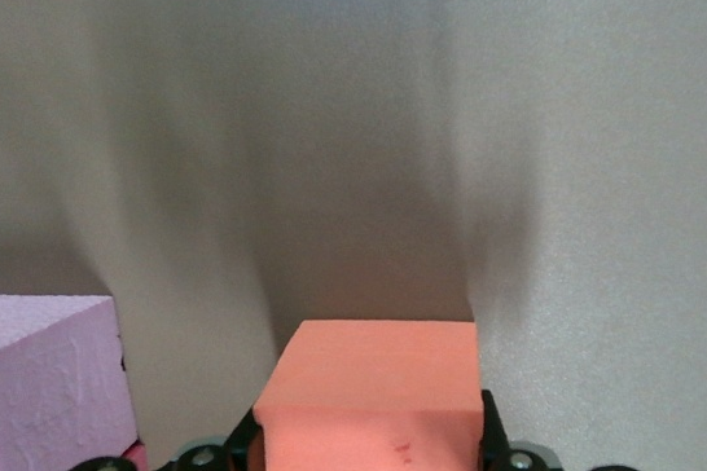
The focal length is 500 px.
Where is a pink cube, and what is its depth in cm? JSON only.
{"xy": [49, 391], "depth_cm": 15.7}
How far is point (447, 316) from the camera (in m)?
0.178
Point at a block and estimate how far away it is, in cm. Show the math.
Position in the image: (373, 430)
Edges: (262, 432), (482, 432)
Span in pixels = 482 - 262 = 220 px
Actual span ≈ 5.5 cm
Depth = focal length × actual span / span in pixels = 500 × 5.5 / 220 = 12.5 cm
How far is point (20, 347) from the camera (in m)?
0.147
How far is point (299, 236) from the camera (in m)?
0.176
